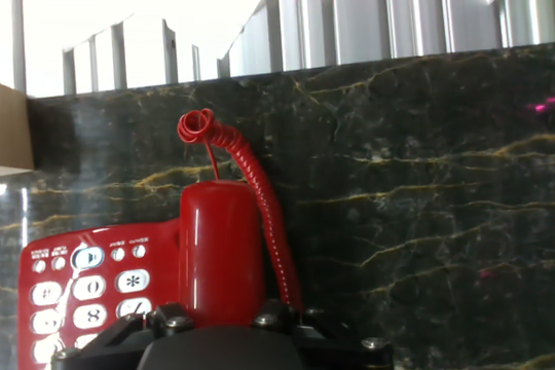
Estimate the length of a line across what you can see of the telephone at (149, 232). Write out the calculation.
True size ≈ 18.4 cm
Opposite edges: (19, 261), (278, 205)
Apparent size = sqrt((278 - 19)^2 + (261 - 205)^2) = 265 px
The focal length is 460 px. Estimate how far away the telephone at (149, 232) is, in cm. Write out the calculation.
Depth = focal length * true size / apparent size = 460 * 18.4 / 265 = 31.9 cm
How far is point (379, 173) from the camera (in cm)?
32.9
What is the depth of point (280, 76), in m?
0.339
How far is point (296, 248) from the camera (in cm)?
33.2
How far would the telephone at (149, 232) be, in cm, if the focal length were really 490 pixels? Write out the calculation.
Depth = focal length * true size / apparent size = 490 * 18.4 / 265 = 34.0 cm
